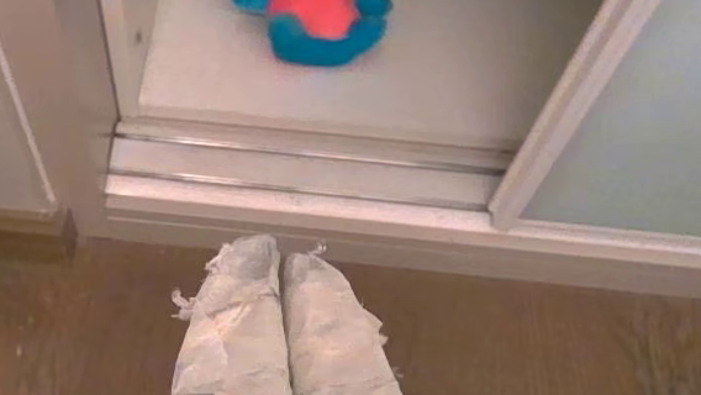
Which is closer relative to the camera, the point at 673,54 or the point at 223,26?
the point at 673,54

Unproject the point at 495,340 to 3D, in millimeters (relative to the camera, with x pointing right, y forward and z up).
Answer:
(130, 763, -132)

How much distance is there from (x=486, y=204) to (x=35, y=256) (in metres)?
0.443

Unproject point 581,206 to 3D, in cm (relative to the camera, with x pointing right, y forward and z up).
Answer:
(20.1, 76.8, -1.1)

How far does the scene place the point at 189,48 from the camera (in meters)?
0.837

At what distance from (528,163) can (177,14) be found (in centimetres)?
39.5

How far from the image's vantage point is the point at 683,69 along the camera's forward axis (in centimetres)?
62.2

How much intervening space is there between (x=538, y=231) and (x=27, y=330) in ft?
1.613

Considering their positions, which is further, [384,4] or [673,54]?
[384,4]

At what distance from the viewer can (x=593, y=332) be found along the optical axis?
77.9 cm

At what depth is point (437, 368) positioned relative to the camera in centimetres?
73.9

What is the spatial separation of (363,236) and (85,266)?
10.97 inches

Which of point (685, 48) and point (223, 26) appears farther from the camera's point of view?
point (223, 26)

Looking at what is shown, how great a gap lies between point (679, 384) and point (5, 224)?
2.106 feet

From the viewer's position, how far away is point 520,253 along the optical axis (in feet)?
2.568

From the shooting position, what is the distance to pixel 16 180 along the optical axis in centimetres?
70.8

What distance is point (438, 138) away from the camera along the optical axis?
806 mm

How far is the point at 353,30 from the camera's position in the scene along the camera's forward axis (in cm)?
82.7

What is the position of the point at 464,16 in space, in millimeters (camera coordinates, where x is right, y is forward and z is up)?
(111, 886, 181)

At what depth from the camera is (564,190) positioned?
2.454 ft

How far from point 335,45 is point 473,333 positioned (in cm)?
30.9
